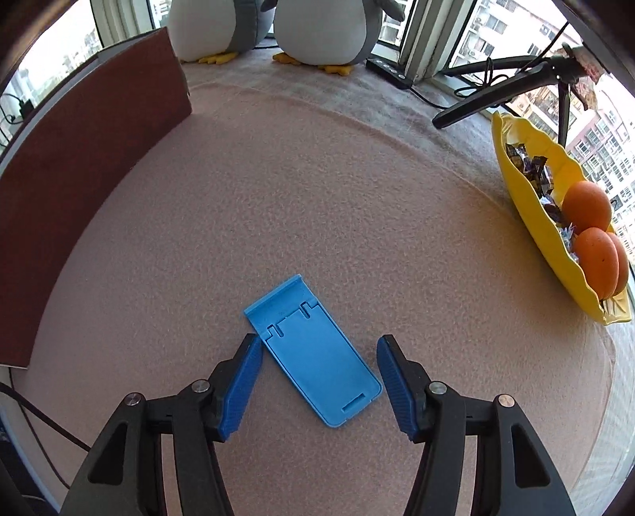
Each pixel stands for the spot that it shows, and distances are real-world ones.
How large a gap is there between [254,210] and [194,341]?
0.086 metres

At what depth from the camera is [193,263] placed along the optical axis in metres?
0.132

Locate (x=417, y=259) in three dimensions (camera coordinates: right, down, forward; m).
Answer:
(0.062, -0.010, 0.143)

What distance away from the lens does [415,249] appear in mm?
145

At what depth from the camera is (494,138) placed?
5.37 inches

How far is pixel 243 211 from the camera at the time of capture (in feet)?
0.475

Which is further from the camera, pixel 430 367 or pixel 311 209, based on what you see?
pixel 311 209

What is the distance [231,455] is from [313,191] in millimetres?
167

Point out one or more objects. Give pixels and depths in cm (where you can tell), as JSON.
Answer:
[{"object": "flat blue plastic phone stand", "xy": [313, 353], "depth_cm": 11.9}, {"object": "yellow dish", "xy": [528, 198]}]

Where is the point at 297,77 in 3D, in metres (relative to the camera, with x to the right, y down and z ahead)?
(-0.023, -0.219, 0.205)

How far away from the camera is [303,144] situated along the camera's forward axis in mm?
167

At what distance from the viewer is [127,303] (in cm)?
12.1

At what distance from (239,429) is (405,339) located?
10.3cm

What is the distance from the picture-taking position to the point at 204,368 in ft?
0.377

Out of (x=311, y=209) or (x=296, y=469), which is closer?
(x=296, y=469)

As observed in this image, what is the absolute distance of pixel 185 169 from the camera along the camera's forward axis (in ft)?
0.504

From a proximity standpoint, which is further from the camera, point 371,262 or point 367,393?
point 371,262

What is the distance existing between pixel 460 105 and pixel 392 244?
17.7cm
